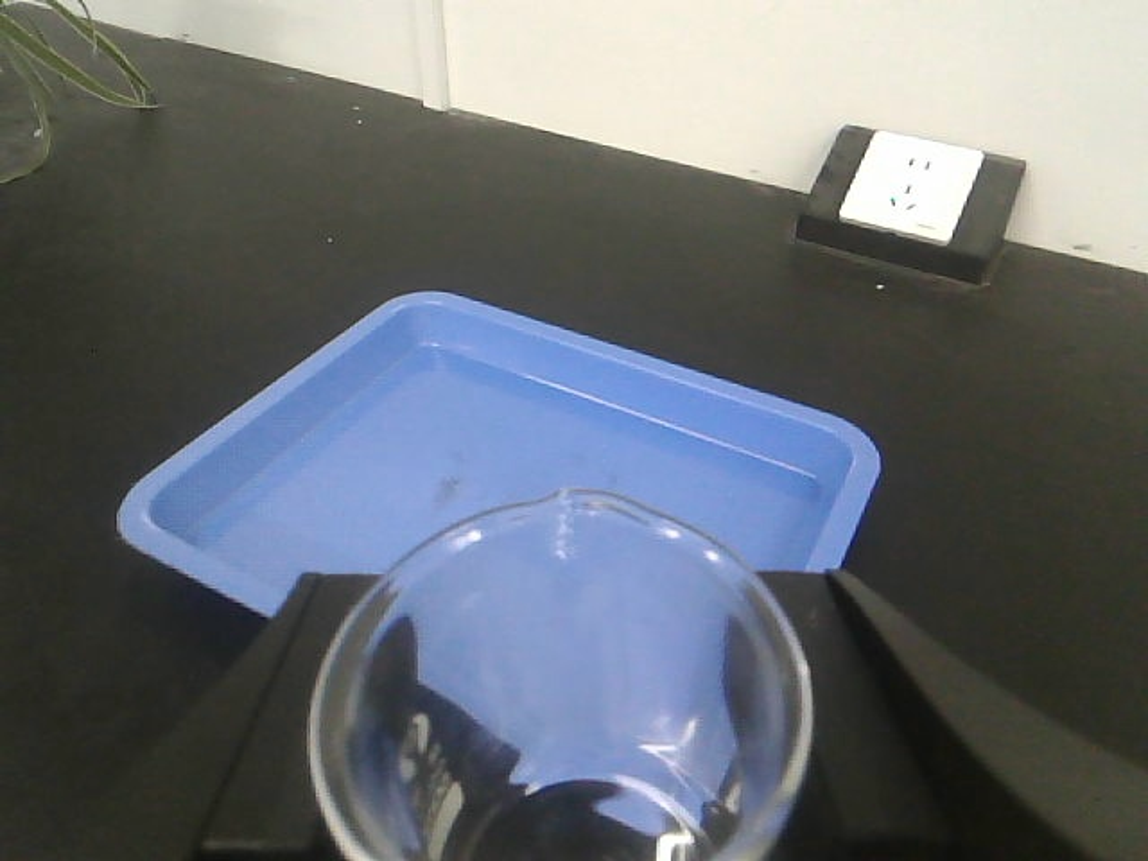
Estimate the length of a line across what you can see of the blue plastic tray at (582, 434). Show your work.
Physical size ≈ 35.8 cm
Edges: (158, 467), (827, 415)
Size in the image = sqrt((827 - 158)^2 + (467 - 415)^2) = 671 px
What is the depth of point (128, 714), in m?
0.379
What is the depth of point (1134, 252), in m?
0.698
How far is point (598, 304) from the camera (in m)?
0.649
